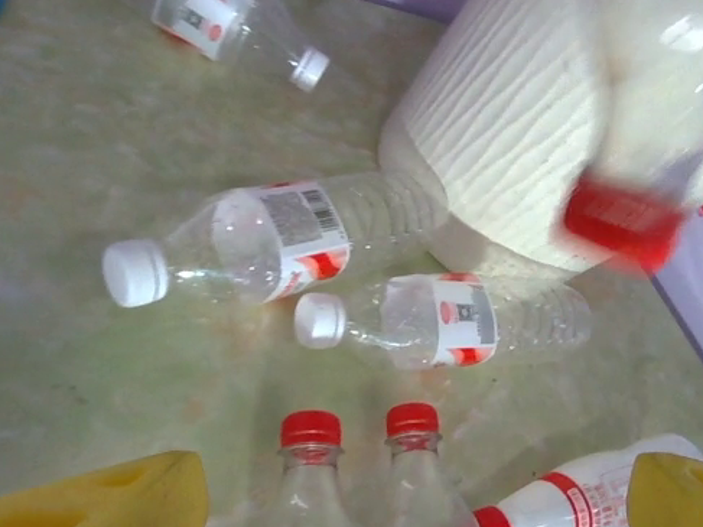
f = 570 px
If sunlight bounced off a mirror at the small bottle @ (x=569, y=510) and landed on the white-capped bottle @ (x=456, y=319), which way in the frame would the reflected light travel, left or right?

left

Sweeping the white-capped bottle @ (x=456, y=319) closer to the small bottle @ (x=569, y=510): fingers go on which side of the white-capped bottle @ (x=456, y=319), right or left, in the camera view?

left

